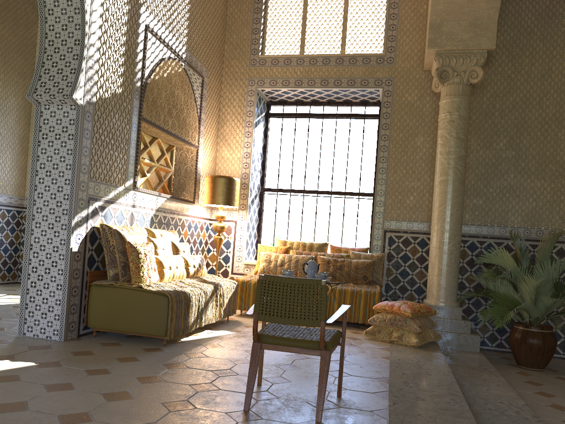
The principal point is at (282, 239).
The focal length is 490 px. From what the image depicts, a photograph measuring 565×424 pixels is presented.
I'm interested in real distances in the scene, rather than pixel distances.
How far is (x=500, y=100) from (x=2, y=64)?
36.7 ft

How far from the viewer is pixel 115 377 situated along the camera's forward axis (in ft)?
16.4

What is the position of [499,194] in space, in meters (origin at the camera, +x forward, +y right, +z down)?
(9.93, 4.40, -0.92)

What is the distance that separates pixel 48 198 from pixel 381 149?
671 centimetres

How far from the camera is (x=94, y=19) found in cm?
657

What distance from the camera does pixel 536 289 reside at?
790 cm

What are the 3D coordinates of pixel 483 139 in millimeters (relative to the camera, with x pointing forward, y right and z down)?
(10018, 4124, -2036)

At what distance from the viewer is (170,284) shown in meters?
7.26

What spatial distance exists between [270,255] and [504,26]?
264 inches

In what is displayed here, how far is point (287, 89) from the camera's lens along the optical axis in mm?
11041

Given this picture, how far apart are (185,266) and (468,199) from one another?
589 centimetres

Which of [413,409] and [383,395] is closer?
[413,409]

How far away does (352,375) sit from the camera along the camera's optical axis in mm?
5771

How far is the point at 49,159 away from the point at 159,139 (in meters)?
2.87

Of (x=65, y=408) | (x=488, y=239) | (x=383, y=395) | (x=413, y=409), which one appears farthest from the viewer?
(x=488, y=239)

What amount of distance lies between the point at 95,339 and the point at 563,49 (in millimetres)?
10104

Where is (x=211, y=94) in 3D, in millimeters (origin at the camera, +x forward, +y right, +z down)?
(10739, -1571, -3189)

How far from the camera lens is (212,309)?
7894 mm

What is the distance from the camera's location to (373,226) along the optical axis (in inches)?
412

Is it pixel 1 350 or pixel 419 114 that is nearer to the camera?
pixel 1 350

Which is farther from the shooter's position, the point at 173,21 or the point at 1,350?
the point at 173,21

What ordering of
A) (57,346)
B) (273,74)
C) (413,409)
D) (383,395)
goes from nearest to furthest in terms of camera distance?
1. (413,409)
2. (383,395)
3. (57,346)
4. (273,74)

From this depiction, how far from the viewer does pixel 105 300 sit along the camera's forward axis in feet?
21.9
